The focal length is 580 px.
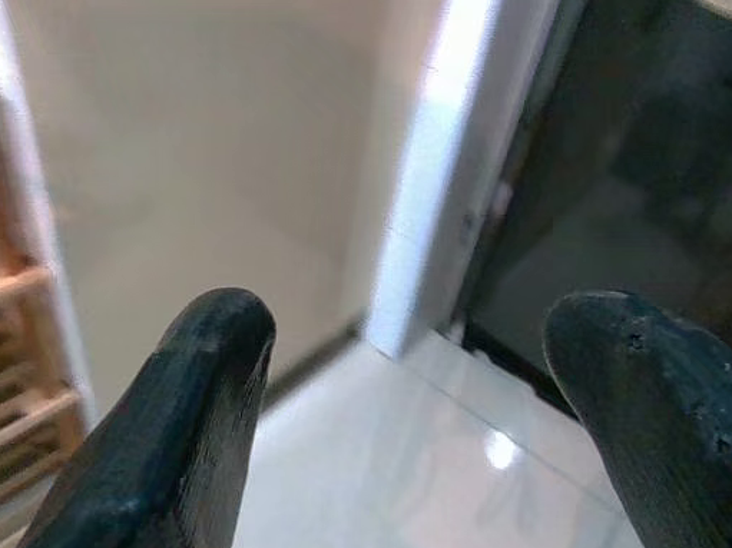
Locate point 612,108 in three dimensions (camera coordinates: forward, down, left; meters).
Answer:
(0.868, -0.251, -0.372)

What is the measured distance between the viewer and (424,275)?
958mm

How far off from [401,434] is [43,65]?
30.12 inches

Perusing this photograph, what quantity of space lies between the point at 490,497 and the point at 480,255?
40.7 cm

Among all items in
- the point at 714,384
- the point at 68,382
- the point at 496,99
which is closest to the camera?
the point at 714,384

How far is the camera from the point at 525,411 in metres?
1.057

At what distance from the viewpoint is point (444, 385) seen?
3.507 feet

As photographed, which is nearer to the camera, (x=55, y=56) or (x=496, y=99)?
(x=55, y=56)

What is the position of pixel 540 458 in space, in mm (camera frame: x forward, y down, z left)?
(985, 316, -300)

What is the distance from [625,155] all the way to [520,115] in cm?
17.0

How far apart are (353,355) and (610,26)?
26.40 inches

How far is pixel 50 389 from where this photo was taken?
23.62 inches

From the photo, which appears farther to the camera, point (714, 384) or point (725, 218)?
point (725, 218)

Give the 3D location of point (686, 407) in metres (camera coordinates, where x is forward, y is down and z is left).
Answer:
(0.066, 0.015, -0.037)

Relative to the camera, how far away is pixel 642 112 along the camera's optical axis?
84.4 cm

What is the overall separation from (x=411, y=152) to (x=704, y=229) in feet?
1.455

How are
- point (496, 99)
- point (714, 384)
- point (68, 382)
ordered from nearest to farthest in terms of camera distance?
1. point (714, 384)
2. point (68, 382)
3. point (496, 99)

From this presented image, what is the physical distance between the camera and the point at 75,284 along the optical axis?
0.502 metres

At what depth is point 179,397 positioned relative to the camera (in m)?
0.066

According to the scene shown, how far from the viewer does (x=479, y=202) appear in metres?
0.933

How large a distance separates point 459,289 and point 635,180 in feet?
1.152

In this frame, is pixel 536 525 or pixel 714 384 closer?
pixel 714 384

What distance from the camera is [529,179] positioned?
0.977 m
